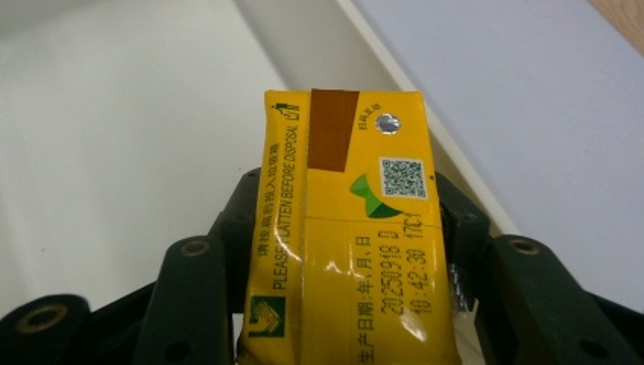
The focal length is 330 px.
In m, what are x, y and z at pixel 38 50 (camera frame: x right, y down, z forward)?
(-0.179, -0.084, 0.208)

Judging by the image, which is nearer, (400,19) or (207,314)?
(207,314)

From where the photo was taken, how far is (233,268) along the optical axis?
78 millimetres

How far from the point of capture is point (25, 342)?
52 millimetres

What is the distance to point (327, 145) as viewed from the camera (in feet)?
0.278

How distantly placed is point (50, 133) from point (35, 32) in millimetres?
74

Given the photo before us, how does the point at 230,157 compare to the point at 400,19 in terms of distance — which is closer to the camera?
the point at 230,157

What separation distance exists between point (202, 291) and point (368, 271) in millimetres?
34

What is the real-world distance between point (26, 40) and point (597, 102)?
1.191 feet

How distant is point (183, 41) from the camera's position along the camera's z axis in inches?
8.35

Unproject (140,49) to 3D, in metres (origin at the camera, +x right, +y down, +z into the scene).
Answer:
(-0.116, -0.086, 0.210)

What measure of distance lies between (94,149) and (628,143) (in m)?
0.313

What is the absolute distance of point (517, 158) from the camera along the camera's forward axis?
191 mm

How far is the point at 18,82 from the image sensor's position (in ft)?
0.662

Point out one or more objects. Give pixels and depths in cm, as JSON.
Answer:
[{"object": "yellow drink carton", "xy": [345, 228], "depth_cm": 7.6}]

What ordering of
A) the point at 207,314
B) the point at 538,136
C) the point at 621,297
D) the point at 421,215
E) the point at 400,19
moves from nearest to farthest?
1. the point at 207,314
2. the point at 421,215
3. the point at 621,297
4. the point at 538,136
5. the point at 400,19

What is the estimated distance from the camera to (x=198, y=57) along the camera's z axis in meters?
0.209

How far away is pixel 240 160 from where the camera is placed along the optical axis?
187 mm
